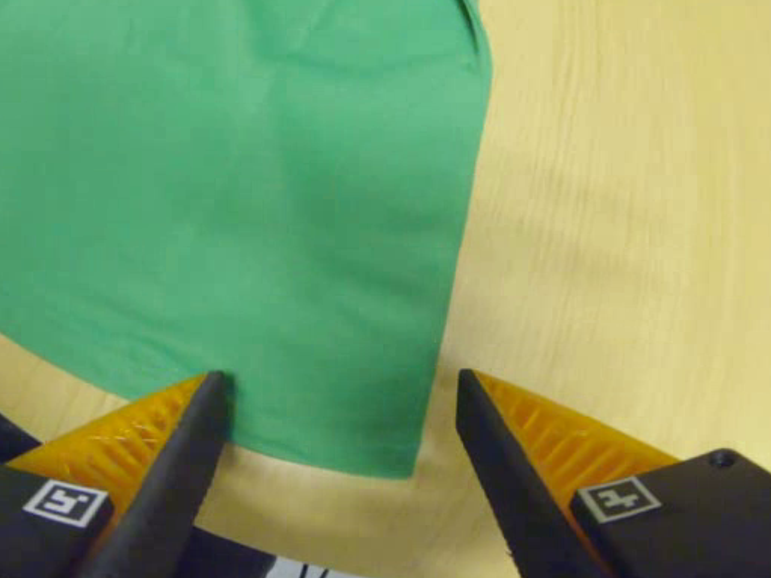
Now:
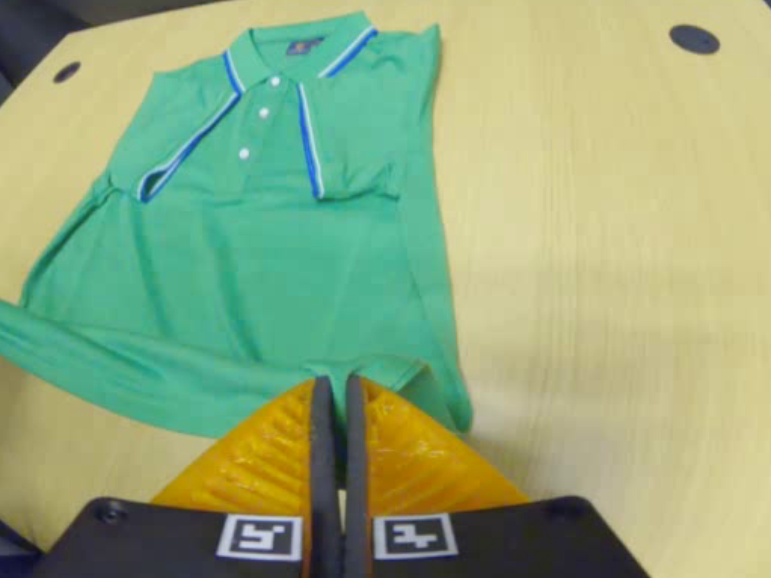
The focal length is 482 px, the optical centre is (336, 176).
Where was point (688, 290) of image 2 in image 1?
[701, 50]
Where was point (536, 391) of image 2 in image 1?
[565, 67]
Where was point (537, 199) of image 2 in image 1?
out of view
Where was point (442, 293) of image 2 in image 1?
out of view
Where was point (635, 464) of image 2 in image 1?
[678, 173]
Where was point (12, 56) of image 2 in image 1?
out of view
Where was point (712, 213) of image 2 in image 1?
[717, 15]
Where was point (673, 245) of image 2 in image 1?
[684, 17]
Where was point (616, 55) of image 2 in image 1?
out of view
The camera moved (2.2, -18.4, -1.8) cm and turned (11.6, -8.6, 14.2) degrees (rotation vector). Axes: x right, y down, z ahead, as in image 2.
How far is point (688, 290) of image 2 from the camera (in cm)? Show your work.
Match in image 1: (701, 50)
Lens distortion: too large to triangulate
Estimated depth ≈ 23.4 cm
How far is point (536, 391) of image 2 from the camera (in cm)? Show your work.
Match in image 1: (565, 67)
Lens distortion: too large to triangulate
Estimated depth ≈ 22.7 cm
